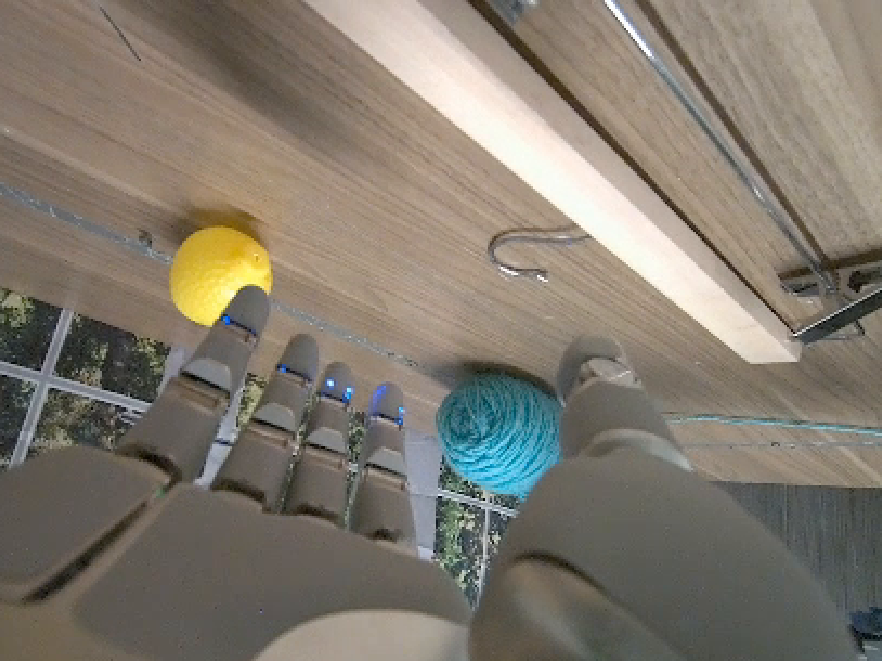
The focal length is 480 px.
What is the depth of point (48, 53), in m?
0.212
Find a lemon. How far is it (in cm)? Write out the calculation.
Location: (222, 263)
Opposite edges: (172, 295), (261, 245)
Size in the image = √((261 - 172)² + (295 - 245)²) = 102 px
True size ≈ 6.6 cm
Depth = focal length · true size / size in the image = 480 · 6.6 / 102 = 31.1 cm
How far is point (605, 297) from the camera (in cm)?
31.3
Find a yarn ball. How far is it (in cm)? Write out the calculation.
Location: (495, 417)
Opposite edges: (473, 479), (529, 381)
Size in the image = √((529 - 473)² + (479 - 381)²) = 113 px
True size ≈ 10.0 cm
Depth = focal length · true size / size in the image = 480 · 10.0 / 113 = 42.5 cm
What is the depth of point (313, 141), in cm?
23.2
